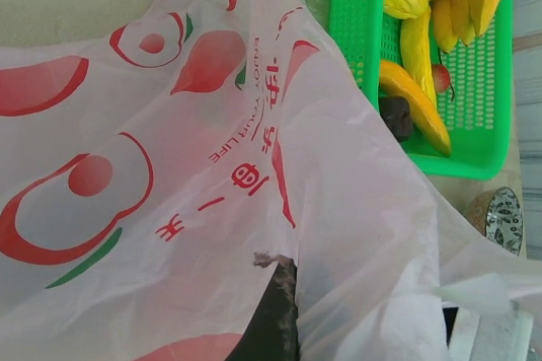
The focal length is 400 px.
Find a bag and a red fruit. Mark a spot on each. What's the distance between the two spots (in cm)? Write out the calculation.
Bag: pixel (198, 140), depth: about 27.1 cm
Red fruit: pixel (441, 74), depth: about 51.0 cm
Difference across the image: about 27.1 cm
Depth difference = 51.0 - 27.1 = 23.9 cm
Straight-line distance = sqrt(difference across the image^2 + depth difference^2) = sqrt(27.1^2 + 23.9^2) = 36.1 cm
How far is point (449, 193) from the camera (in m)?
0.57
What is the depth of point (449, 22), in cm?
49.9
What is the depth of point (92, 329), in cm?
23.5
